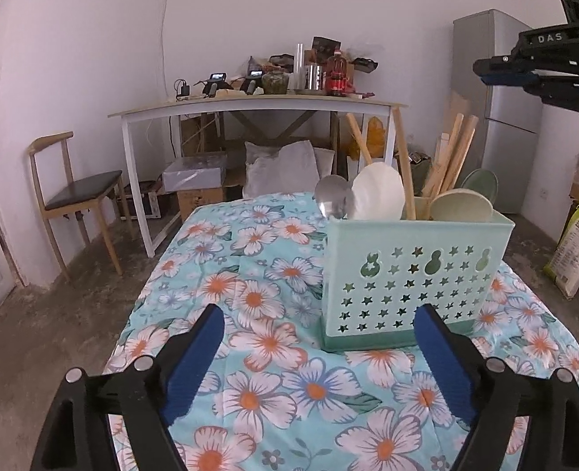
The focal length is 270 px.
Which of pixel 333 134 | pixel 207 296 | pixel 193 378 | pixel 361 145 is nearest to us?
pixel 193 378

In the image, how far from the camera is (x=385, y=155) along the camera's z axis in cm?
96.1

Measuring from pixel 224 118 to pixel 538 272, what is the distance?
2419 millimetres

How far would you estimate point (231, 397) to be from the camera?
0.640 ft

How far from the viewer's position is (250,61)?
1592 mm

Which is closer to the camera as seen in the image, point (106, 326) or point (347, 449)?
point (347, 449)

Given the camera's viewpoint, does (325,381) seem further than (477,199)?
Yes

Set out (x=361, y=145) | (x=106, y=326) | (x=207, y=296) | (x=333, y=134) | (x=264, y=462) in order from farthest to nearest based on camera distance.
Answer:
(x=333, y=134)
(x=106, y=326)
(x=207, y=296)
(x=361, y=145)
(x=264, y=462)

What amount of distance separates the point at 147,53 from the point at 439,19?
96.08 inches

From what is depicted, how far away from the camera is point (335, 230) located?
195 millimetres

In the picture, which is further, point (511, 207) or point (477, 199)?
point (511, 207)

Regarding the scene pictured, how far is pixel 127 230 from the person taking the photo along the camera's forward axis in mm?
1509

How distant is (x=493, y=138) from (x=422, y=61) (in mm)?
883

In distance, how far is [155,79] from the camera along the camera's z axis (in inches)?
72.93

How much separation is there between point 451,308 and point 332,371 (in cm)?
13.4

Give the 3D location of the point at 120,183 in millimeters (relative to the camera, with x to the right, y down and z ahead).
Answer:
(-912, -277, 1244)

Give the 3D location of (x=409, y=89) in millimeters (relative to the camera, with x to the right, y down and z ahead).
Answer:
(945, -1200, 1841)

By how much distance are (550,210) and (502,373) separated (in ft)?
7.780

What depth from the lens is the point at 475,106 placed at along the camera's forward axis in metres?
1.488

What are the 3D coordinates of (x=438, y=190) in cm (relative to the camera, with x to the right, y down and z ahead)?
(14.8, -4.6, 24.1)

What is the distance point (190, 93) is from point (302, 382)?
1655 millimetres

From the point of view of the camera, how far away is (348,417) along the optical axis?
181 mm

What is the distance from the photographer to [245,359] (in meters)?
0.231
